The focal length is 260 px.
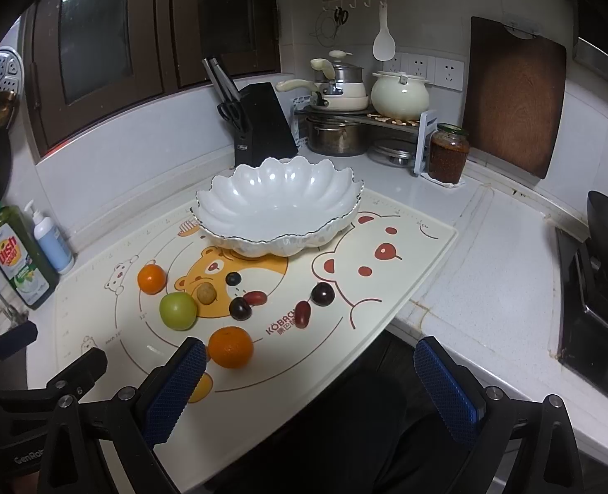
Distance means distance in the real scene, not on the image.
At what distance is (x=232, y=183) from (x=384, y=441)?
52.3cm

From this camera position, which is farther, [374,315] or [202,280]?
[202,280]

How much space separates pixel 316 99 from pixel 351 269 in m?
0.543

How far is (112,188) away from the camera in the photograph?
1.560 feet

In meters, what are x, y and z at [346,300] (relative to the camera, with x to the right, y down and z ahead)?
(0.053, 0.067, 0.311)

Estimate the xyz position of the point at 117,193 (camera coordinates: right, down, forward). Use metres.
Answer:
(-0.452, -0.139, 0.491)

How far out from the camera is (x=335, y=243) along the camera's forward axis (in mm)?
398

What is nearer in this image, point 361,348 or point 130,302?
point 361,348

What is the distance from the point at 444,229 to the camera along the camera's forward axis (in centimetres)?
41.5

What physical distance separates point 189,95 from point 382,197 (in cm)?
53.2

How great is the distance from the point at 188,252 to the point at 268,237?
0.142 meters

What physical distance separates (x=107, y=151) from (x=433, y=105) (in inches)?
33.90

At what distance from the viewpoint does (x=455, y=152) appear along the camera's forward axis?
50.1cm

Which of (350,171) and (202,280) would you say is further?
(350,171)

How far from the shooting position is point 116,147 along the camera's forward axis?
44.0 cm

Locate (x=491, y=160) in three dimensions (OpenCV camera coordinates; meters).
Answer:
(0.529, -0.257, 0.552)

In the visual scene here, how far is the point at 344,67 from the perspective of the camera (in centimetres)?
56.6

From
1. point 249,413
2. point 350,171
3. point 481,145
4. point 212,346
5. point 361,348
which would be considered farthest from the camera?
point 481,145

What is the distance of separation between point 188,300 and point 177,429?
0.497ft

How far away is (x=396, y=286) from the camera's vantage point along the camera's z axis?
32.2 centimetres

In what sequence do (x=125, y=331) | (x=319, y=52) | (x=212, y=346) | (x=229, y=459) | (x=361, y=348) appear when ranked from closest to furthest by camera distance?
(x=229, y=459) → (x=212, y=346) → (x=361, y=348) → (x=125, y=331) → (x=319, y=52)

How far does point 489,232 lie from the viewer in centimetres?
41.0

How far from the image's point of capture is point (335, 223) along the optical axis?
0.324 m
